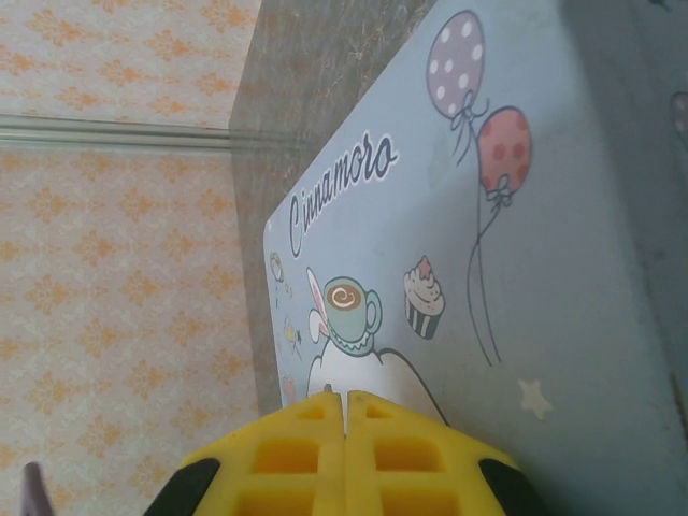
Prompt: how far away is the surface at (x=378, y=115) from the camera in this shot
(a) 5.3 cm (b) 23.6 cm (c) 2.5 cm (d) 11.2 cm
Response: d

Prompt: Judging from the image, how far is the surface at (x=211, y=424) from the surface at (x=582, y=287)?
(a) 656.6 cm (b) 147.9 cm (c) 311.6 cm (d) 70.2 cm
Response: d

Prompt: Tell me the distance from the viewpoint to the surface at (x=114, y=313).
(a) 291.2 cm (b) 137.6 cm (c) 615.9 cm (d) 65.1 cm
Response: d

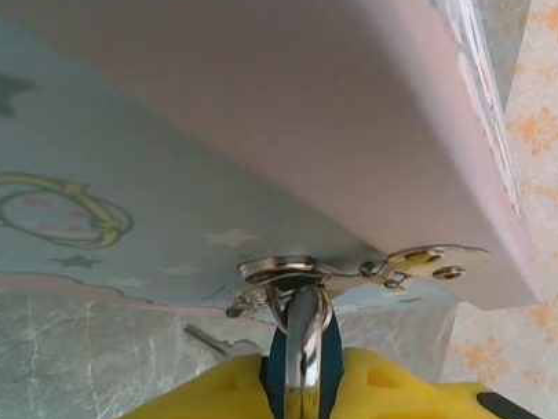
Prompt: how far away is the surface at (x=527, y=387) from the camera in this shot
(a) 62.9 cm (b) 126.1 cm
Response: a

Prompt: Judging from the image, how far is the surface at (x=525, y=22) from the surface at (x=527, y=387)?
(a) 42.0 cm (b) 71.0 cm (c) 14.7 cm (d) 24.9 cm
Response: a

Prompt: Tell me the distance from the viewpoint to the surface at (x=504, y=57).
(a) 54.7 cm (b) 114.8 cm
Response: a

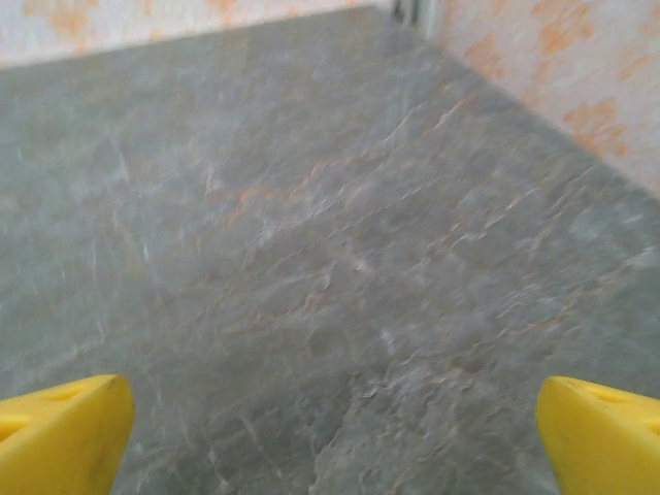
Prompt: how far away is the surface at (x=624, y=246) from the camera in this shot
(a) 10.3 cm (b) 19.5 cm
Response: b

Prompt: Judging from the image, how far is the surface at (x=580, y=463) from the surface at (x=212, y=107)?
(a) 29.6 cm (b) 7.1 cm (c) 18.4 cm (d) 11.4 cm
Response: a

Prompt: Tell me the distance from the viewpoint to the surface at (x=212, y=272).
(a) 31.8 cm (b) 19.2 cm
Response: b

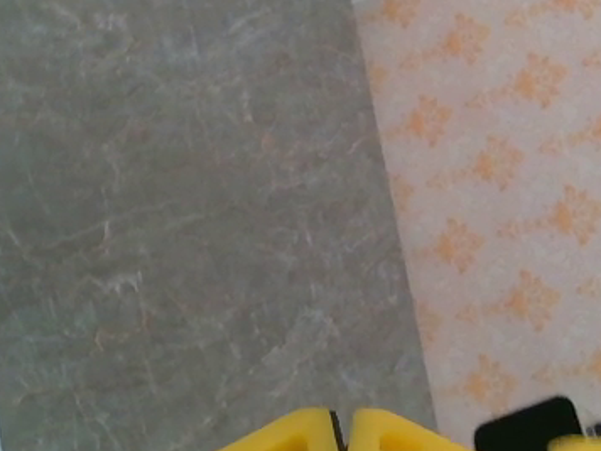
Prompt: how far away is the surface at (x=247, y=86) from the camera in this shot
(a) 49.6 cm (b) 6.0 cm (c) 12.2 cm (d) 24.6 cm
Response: a

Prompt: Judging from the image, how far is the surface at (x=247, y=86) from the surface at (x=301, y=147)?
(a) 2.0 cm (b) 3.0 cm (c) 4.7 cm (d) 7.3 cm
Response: d

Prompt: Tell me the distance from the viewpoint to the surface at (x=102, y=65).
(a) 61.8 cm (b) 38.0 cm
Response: b

